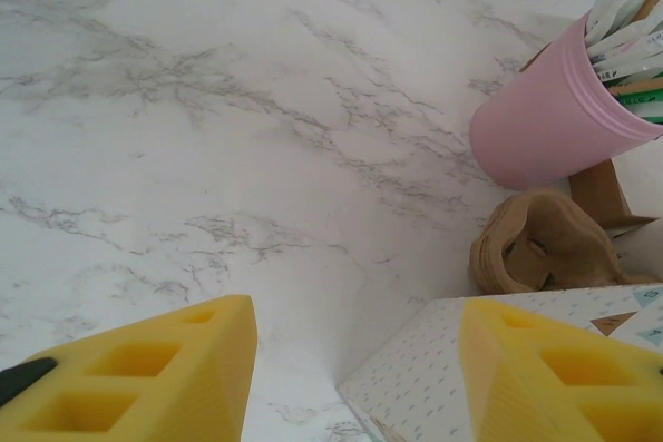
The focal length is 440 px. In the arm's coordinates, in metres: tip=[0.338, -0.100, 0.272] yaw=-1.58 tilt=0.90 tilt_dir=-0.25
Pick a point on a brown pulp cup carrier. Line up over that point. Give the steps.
Brown pulp cup carrier: pixel (540, 251)
Where the gripper would land: (260, 336)
Offset right in the image ≈ 0.233 m
Offset up in the image ≈ 0.076 m
Image right, in the arm's axes = (cos(yaw), sin(yaw)) = (cos(-1.58), sin(-1.58)) = (-0.009, -1.000)
Image up, in the arm's axes = (-sin(yaw), cos(yaw)) = (1.000, -0.009)
Move = offset right × image right + offset up × image up = 0.233 × (-0.009, -1.000) + 0.076 × (1.000, -0.009) = (0.074, -0.234) m
Target = tip + move = (0.338, -0.100) + (0.074, -0.234) = (0.412, -0.334) m
Length of the move = √(0.074² + (-0.234)²) = 0.245 m
Lined up before moving (within 0.02 m)? 0.245 ≥ 0.02, so no
